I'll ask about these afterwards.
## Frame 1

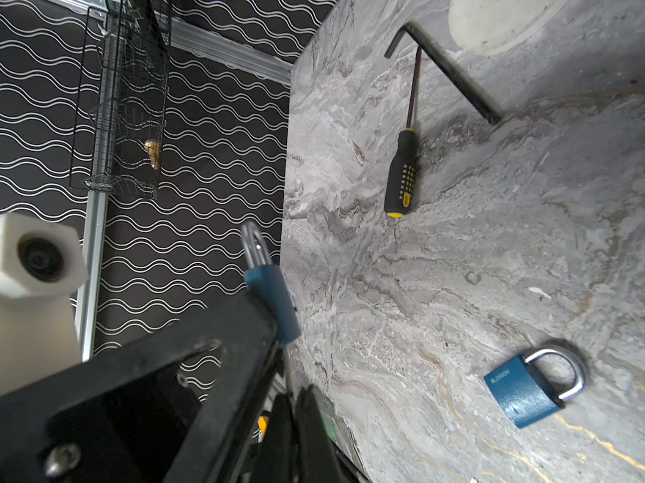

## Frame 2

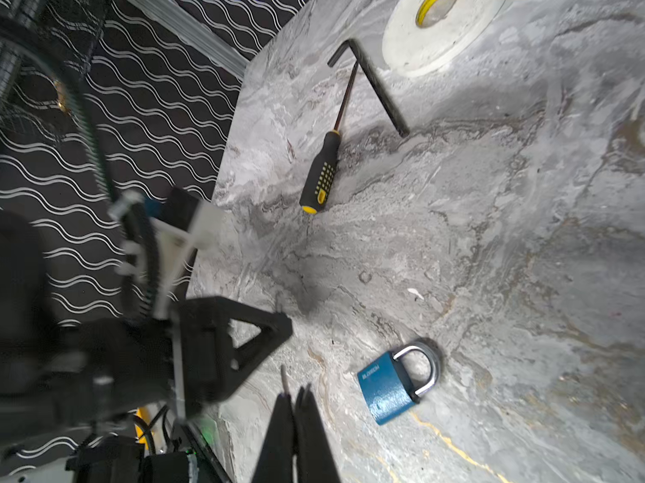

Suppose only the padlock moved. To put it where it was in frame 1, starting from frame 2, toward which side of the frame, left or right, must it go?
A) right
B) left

A) right

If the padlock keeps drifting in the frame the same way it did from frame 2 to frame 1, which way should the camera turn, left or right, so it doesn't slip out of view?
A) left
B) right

B) right

